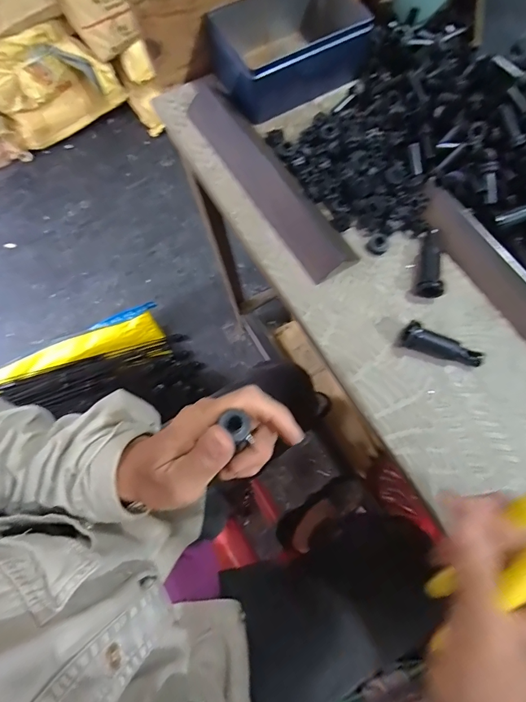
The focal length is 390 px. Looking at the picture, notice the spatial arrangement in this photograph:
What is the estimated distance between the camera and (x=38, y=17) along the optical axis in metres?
1.14

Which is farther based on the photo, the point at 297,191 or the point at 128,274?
the point at 128,274

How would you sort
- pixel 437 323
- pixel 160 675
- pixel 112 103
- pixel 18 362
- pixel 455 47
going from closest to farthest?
1. pixel 160 675
2. pixel 437 323
3. pixel 455 47
4. pixel 18 362
5. pixel 112 103

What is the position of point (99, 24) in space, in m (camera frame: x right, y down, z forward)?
(-0.488, -0.979, 1.101)

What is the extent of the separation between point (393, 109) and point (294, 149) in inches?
4.48

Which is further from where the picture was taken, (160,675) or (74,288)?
(74,288)

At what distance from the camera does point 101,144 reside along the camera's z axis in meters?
1.46

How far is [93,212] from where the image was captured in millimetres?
1332

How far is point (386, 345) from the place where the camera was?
326mm

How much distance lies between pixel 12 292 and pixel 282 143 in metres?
1.24

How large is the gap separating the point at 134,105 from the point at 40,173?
436 millimetres

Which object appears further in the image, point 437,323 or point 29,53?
point 29,53

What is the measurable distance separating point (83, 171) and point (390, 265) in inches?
58.21

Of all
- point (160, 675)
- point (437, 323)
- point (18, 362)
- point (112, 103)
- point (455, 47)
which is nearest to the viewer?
point (160, 675)

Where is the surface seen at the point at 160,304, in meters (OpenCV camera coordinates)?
(-0.322, -0.153, 1.239)

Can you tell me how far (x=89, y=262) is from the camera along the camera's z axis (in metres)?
1.30

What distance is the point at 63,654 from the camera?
8.90 inches

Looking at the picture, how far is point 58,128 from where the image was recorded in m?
1.41

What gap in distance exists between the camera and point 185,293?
3.997 ft

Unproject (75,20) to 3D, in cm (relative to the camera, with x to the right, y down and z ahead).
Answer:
(-56.4, -100.0, 111.7)

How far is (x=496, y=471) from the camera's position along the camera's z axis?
0.975ft

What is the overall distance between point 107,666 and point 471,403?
0.30 metres

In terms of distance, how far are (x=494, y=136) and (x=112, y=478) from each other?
0.44 metres
